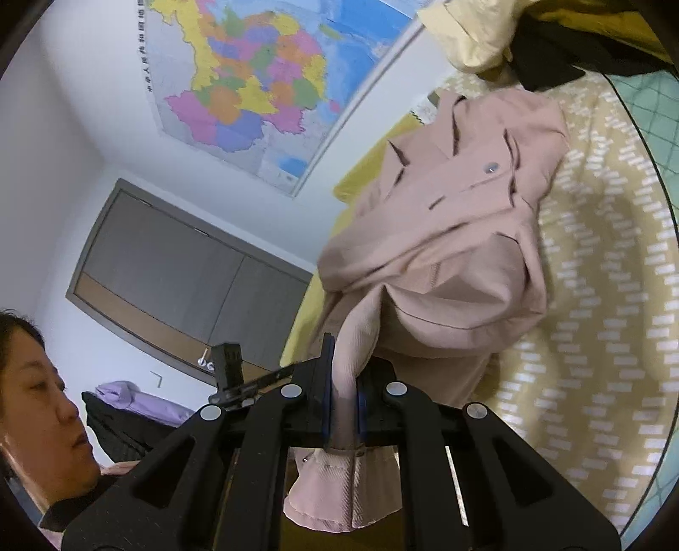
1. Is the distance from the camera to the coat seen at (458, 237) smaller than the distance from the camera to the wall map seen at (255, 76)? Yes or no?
Yes
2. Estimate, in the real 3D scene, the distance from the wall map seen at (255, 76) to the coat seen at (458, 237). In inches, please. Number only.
21.7
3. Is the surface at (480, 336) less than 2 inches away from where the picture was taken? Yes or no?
No
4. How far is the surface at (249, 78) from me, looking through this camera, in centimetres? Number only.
43.1
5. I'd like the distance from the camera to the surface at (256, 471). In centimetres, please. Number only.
4.7
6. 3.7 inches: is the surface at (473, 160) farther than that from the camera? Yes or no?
Yes
